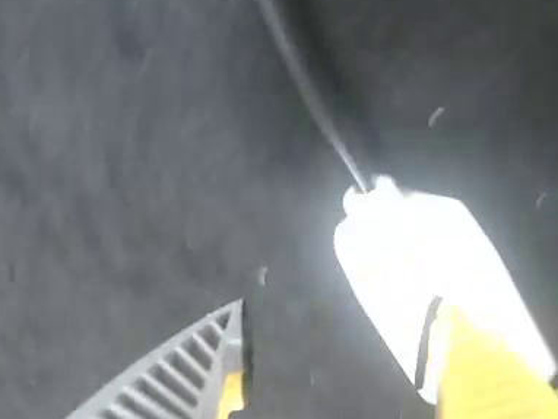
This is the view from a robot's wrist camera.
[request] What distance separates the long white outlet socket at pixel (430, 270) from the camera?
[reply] 15.2 cm.
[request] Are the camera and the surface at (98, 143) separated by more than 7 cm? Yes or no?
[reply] Yes.
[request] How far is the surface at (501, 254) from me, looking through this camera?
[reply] 15.1 cm.
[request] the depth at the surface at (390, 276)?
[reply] 15.3 cm.
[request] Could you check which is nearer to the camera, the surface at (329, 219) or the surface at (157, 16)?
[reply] The surface at (157, 16).
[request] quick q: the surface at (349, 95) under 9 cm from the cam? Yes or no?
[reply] No.
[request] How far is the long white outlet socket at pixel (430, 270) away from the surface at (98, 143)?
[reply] 7.8 cm.
